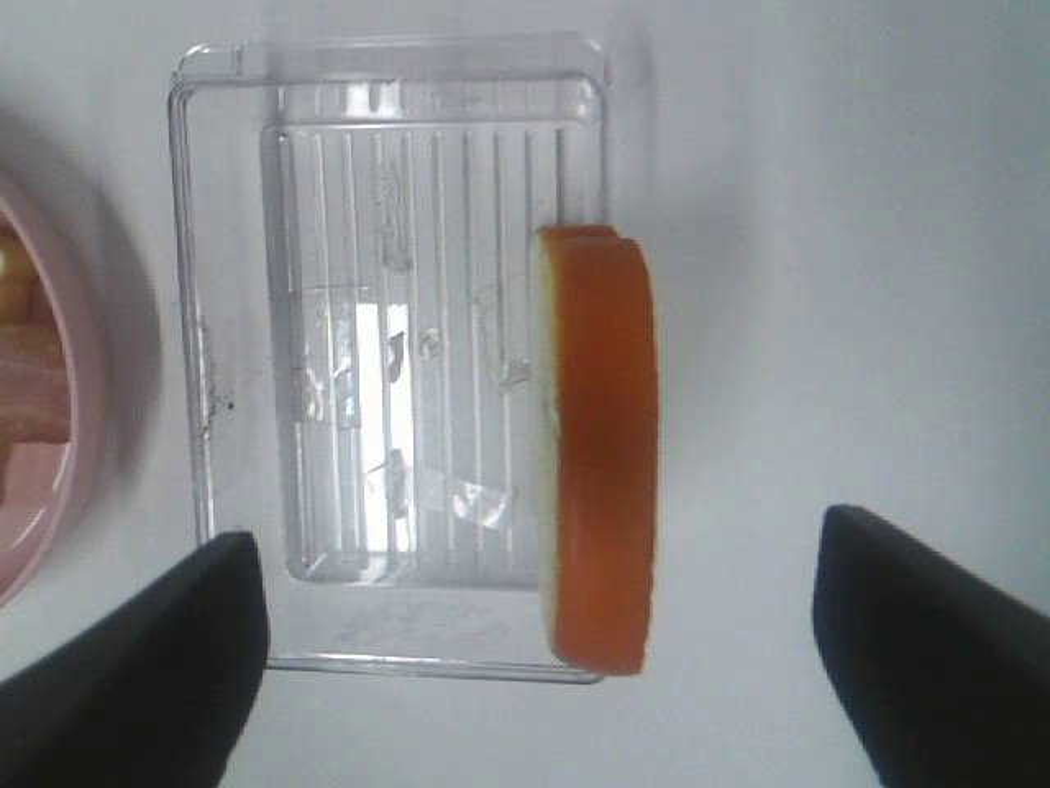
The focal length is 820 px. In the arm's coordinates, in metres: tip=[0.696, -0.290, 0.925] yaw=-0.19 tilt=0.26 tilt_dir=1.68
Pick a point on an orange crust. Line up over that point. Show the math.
Orange crust: pixel (602, 299)
Spot straight below the gripper: (538, 495)
Error right in the image ~ 0.012 m
Error up in the image ~ 0.039 m
Image right, in the arm's axes = (cos(yaw), sin(yaw)) = (cos(-0.19), sin(-0.19)) = (0.982, -0.189)
Image up, in the arm's axes = (-sin(yaw), cos(yaw)) = (0.189, 0.982)
Move = error right * image right + error up * image up = 0.012 * (0.982, -0.189) + 0.039 * (0.189, 0.982) = (0.019, 0.036) m
Goal = tip + move = (0.696, -0.290) + (0.019, 0.036) = (0.715, -0.254) m
Length of the move = sqrt(0.019**2 + 0.036**2) = 0.041 m
Lined up before moving (within 0.02 m)? 0.041 >= 0.02, so no
